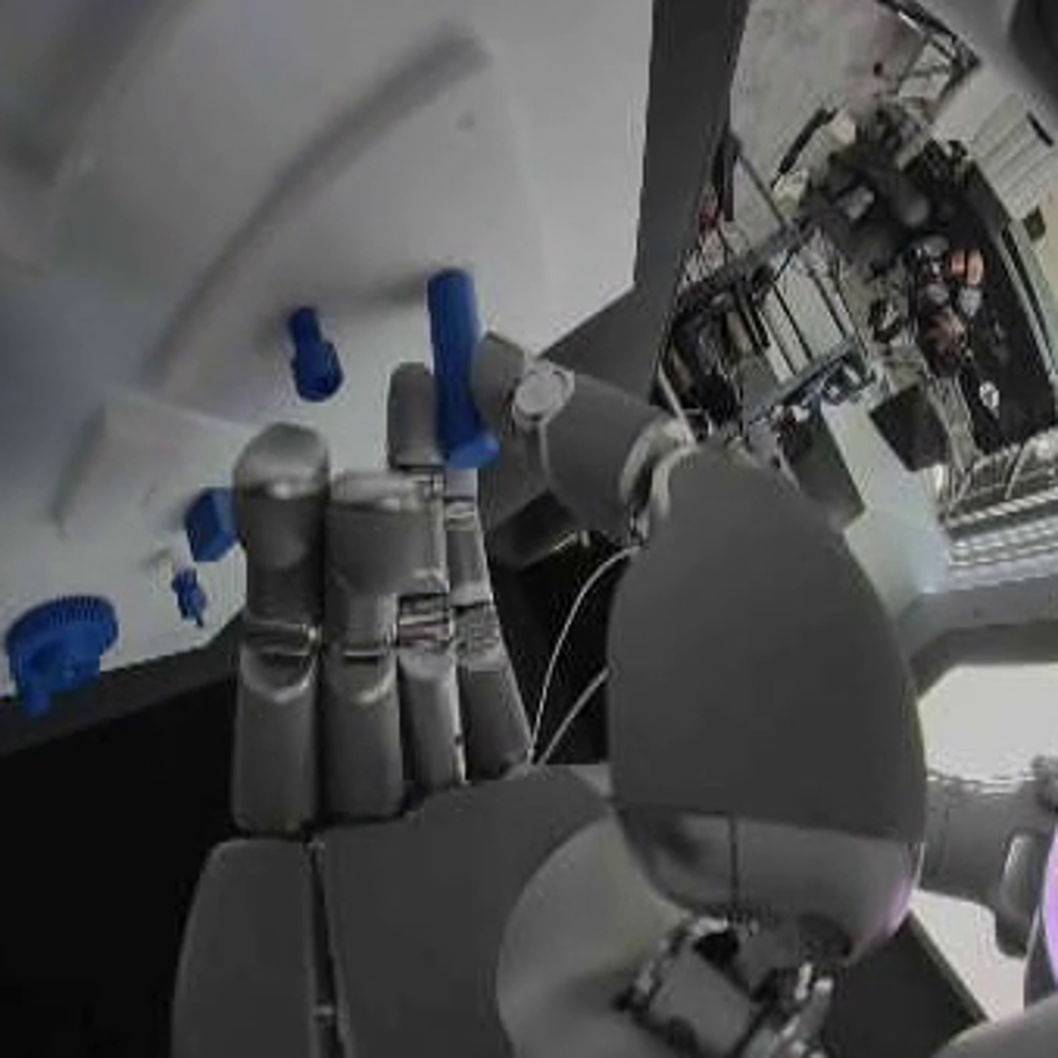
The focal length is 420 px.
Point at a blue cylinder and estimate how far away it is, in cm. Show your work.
Position in the image: (316, 366)
Edges: (301, 311), (323, 399)
Size in the image = √((323 - 301)² + (399 - 311)²) = 91 px
Actual size ≈ 2.2 cm
Distance from the camera = focal length · actual size / size in the image = 420 · 2.2 / 91 = 10.2 cm
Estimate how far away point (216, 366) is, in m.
0.097
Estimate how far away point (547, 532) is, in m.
1.387
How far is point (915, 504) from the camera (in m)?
2.594
